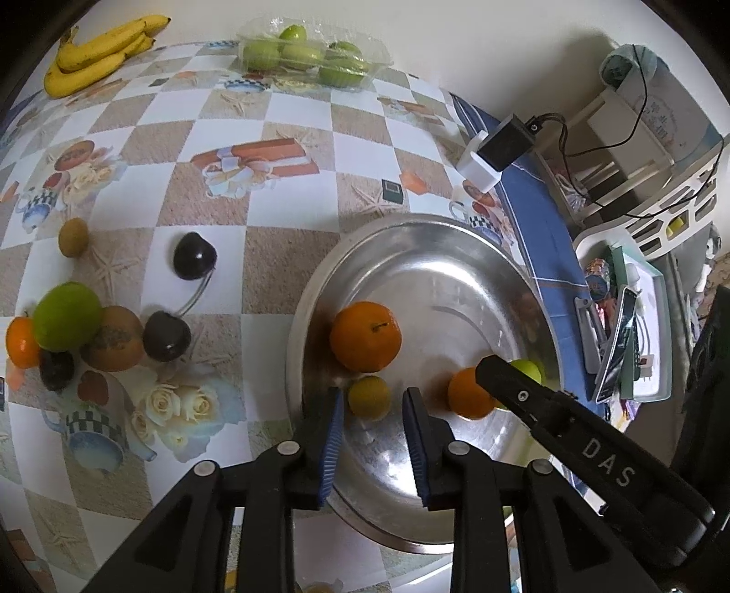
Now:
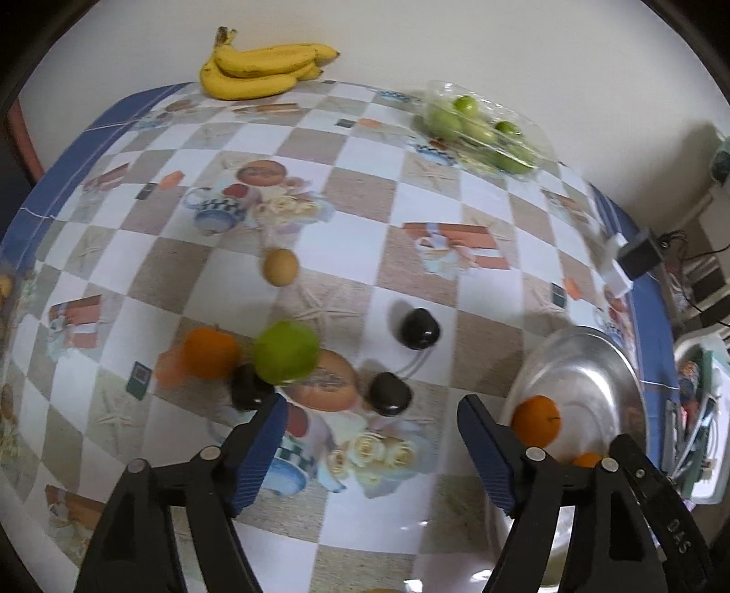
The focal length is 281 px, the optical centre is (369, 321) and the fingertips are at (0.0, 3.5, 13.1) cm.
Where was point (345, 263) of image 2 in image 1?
[130, 213]
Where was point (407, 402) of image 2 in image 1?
[186, 339]
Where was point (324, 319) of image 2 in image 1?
[110, 276]
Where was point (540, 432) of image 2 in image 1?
[367, 346]
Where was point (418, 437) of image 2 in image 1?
[214, 380]
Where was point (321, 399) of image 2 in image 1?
[113, 359]
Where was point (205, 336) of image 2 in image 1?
[15, 325]
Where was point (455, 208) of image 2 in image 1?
[256, 128]
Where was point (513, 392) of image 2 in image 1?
[303, 299]
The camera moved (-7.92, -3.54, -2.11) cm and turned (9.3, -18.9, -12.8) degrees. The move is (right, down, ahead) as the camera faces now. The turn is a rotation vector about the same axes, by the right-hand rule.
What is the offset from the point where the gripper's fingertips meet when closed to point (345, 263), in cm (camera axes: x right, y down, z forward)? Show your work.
In image 1: (130, 213)
Lens distortion: too large to triangulate
Estimated depth ~ 21.2 cm
Right of the camera ~ -1.9 cm
Down from the camera ~ -4.5 cm
From the fingertips = (right, down, depth) - fingertips = (-1.9, -4.5, 21.2) - (0.0, 3.5, 13.1) = (-1.9, -8.0, 8.1) cm
Between the fingers? no
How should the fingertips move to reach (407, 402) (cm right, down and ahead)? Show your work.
In image 1: (186, 339)
Lens distortion: too large to triangulate
Estimated depth ~ 16.6 cm
Right of the camera = (x - centre x) * depth / focal length = (407 - 369) * 16.6 / 281 = 2.2 cm
Down from the camera = (y - centre y) * depth / focal length = (402 - 321) * 16.6 / 281 = 4.8 cm
From the fingertips = (right, down, depth) - fingertips = (2.2, 4.8, 16.6) - (0.0, 3.5, 13.1) = (2.2, 1.3, 3.5) cm
Between the fingers? no
